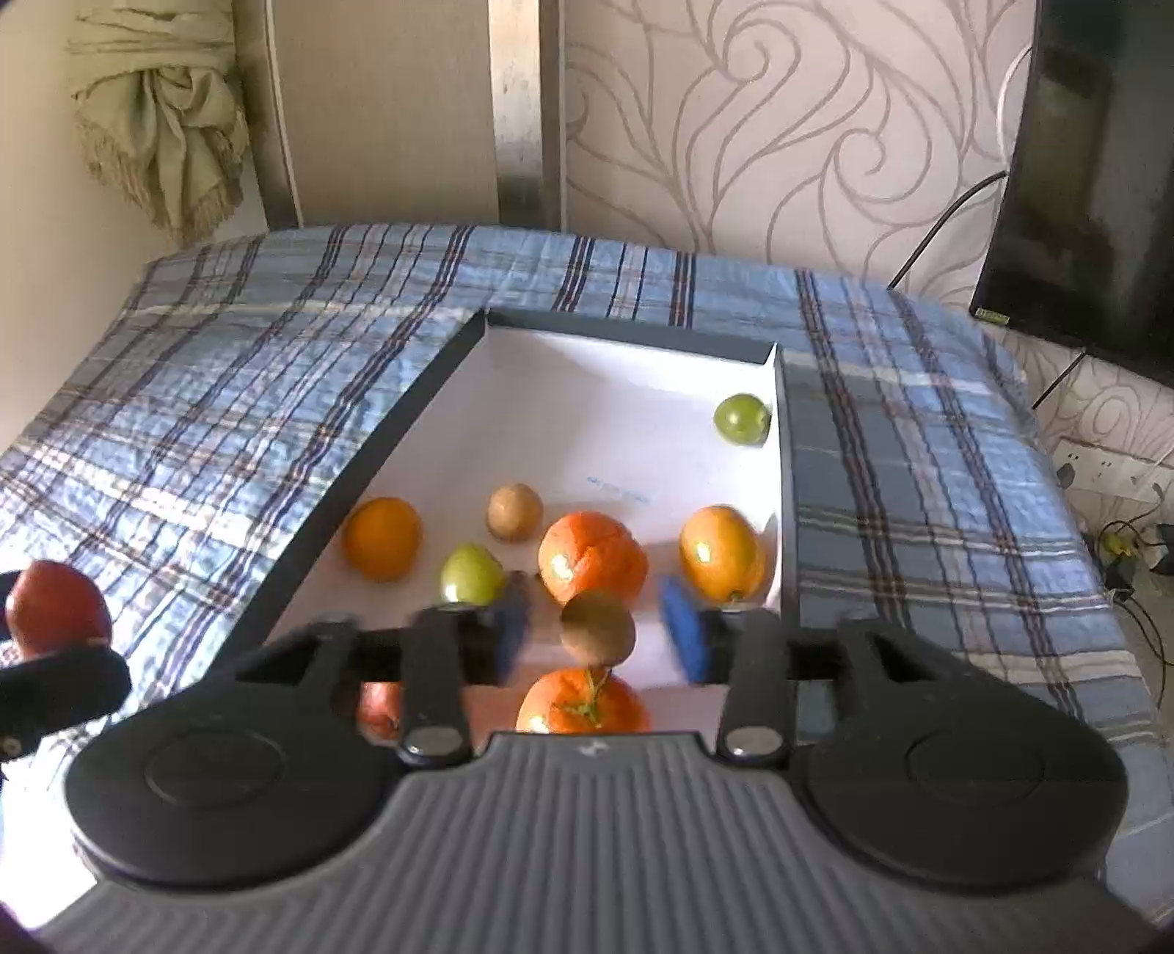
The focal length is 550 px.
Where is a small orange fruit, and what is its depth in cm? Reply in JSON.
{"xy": [585, 551], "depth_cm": 18.6}
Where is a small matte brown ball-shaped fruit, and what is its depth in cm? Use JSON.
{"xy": [515, 508], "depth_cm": 21.6}
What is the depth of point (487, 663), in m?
0.088
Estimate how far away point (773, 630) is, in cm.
8.5
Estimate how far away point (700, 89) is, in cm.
44.9
